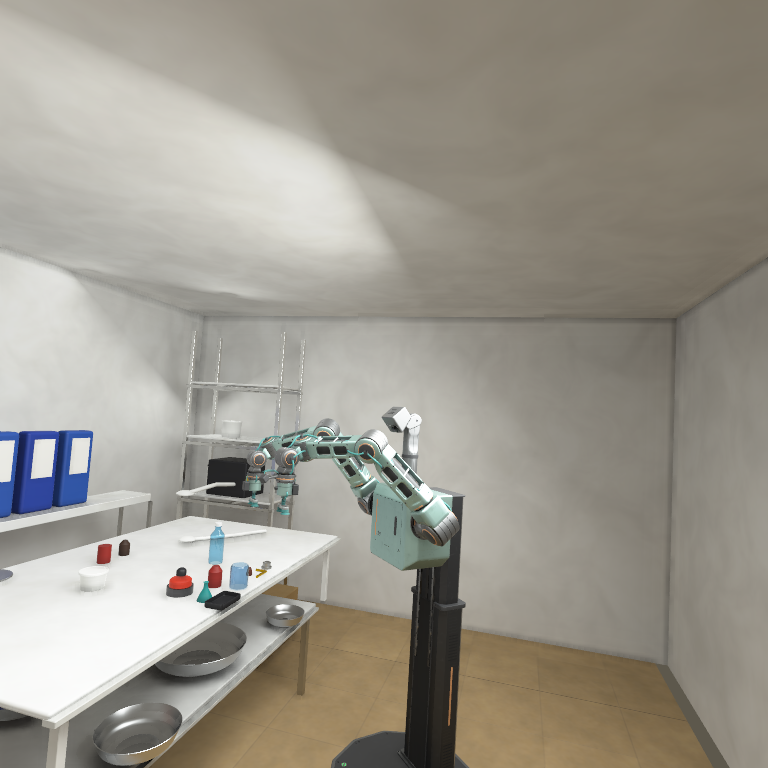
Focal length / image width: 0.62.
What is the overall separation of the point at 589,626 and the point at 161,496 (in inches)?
140.18

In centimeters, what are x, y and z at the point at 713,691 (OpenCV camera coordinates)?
(177.0, 165.2, 261.9)

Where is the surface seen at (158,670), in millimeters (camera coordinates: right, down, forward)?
(-941, 1196, 2034)

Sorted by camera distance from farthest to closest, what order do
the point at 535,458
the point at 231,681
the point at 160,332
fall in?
the point at 160,332, the point at 535,458, the point at 231,681

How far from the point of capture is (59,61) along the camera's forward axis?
3.997 feet

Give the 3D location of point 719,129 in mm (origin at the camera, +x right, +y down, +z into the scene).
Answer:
(913, -692, 1326)

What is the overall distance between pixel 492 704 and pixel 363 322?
286.6cm

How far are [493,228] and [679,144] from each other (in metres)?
0.795

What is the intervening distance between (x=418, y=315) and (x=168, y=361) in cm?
218.3

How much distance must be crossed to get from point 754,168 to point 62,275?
368.2cm

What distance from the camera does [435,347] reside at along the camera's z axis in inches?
157.95

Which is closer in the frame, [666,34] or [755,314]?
[666,34]

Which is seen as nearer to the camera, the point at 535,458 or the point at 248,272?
the point at 248,272

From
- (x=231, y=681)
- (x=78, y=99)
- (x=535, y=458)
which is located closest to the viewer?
(x=78, y=99)

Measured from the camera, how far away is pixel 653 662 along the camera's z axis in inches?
134.69

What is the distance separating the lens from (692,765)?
7.840 feet

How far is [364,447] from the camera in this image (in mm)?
1611

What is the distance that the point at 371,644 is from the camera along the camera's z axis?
343.4 cm

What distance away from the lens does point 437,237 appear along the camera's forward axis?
225.0 cm

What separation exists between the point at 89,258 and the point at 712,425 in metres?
3.801

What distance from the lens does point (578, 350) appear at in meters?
3.712

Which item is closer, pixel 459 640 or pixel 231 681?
pixel 459 640

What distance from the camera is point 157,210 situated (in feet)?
7.010
